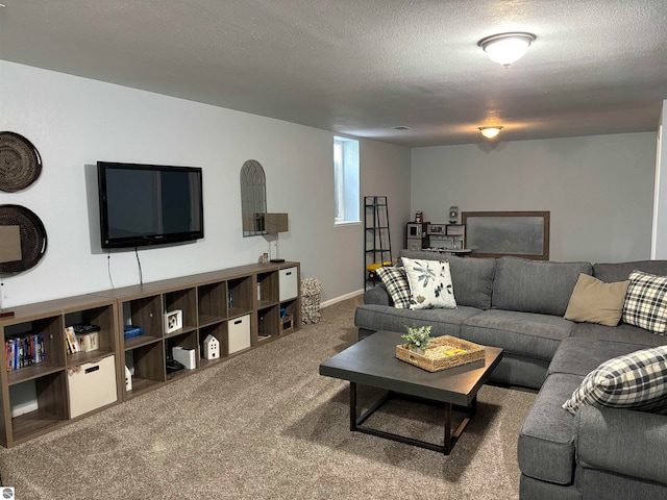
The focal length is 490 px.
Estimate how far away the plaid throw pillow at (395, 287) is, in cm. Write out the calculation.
Endpoints: (386, 266), (409, 308)
Real size ~ 41.8 cm
Size in the image = sqrt((409 - 386)**2 + (308 - 266)**2) = 48 px
Distance from the camera = focal length * real size / size in the image = 490 * 41.8 / 48 = 426.7 cm
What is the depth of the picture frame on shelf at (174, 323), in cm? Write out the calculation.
Endpoints: (173, 310), (173, 332)
Real size ~ 17.7 cm
Size in the image = 332 - 310 = 22 px
Distance from the camera = focal length * real size / size in the image = 490 * 17.7 / 22 = 394.2 cm
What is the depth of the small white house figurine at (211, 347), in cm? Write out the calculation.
Endpoints: (210, 334), (210, 360)
Real size ~ 22.6 cm
Size in the image = 360 - 334 = 26 px
Distance from the camera = focal length * real size / size in the image = 490 * 22.6 / 26 = 425.9 cm
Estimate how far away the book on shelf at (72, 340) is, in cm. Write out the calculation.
Endpoints: (70, 326), (74, 353)
Real size ~ 18.8 cm
Size in the image = sqrt((74 - 70)**2 + (353 - 326)**2) = 27 px
Distance from the camera = focal length * real size / size in the image = 490 * 18.8 / 27 = 341.2 cm
